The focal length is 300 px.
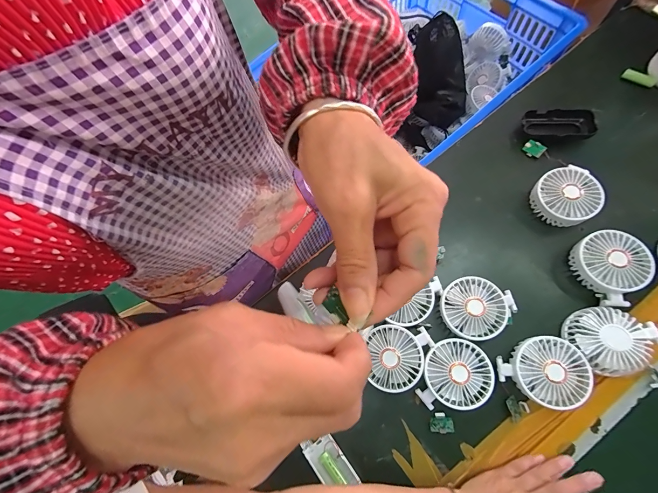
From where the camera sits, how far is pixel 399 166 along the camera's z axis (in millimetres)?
150

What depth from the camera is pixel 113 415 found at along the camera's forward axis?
115 millimetres

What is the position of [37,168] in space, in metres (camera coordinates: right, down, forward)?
(-0.141, -0.038, 0.146)

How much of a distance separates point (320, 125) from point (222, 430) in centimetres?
14.2

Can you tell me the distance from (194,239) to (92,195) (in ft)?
0.398

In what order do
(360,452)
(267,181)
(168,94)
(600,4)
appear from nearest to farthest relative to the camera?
(168,94), (267,181), (360,452), (600,4)

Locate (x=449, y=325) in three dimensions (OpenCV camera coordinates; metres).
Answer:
(0.169, 0.111, 0.427)

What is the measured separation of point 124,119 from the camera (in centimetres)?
16.8

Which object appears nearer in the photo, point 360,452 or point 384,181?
point 384,181

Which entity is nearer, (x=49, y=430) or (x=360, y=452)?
(x=49, y=430)

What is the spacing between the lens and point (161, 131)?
193 mm

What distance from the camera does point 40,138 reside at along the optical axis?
149 millimetres

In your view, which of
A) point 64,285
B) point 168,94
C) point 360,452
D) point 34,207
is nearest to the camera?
point 34,207

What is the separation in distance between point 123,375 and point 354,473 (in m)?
0.417

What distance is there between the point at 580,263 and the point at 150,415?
524mm

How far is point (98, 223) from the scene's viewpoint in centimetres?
18.5

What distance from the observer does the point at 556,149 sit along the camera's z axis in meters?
0.499

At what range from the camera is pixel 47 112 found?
140 mm

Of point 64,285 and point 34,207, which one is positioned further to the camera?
point 64,285

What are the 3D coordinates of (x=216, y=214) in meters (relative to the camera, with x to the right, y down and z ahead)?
(-0.111, -0.032, 0.298)

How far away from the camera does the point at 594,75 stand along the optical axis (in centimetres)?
65.2

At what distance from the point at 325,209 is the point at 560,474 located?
433 mm

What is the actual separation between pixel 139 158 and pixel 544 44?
88.4 cm
